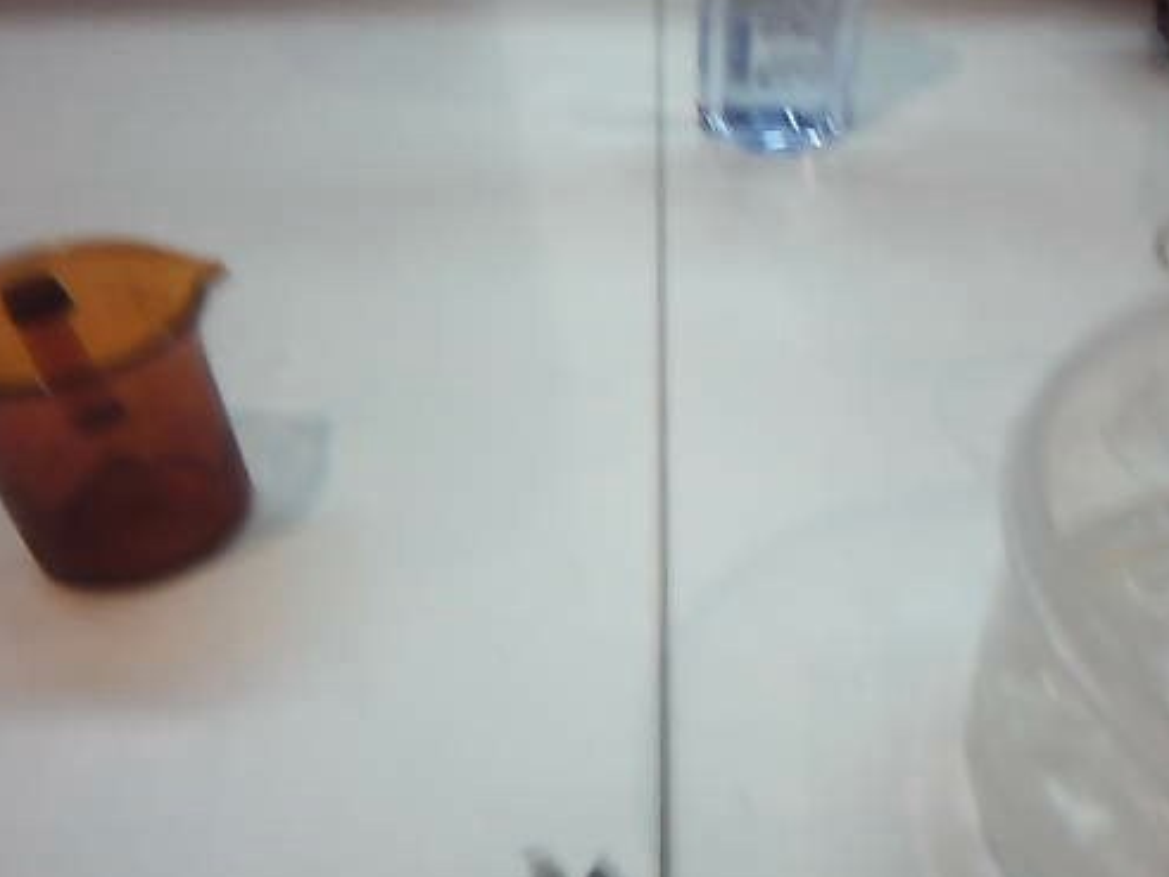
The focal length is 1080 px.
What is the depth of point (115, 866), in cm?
19.7
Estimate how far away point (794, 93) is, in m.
0.392
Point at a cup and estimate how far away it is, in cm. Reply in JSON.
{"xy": [79, 405], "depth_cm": 21.0}
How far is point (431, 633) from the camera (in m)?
0.237
